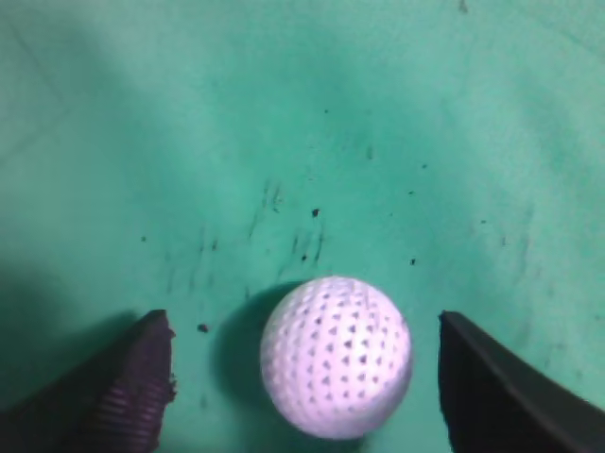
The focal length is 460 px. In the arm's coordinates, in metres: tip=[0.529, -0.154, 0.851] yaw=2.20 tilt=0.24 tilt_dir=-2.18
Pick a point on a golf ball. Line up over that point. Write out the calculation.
Golf ball: pixel (336, 357)
Where the gripper would land: (301, 299)
Gap right in the image ≈ 0.010 m
Gap up in the image ≈ -0.011 m
Image right, in the arm's axes = (cos(yaw), sin(yaw)) = (cos(2.20), sin(2.20)) = (-0.589, 0.808)
Image up, in the arm's axes = (-sin(yaw), cos(yaw)) = (-0.808, -0.589)
Move = gap right * image right + gap up * image up = 0.010 * (-0.589, 0.808) + (-0.011) * (-0.808, -0.589) = (0.003, 0.015) m
New position = tip + move = (0.529, -0.154) + (0.003, 0.015) = (0.532, -0.139) m
Distance to move = sqrt(0.003^2 + 0.015^2) = 0.015 m
Lined up already (within 0.02 m)? 0.015 < 0.02, so yes
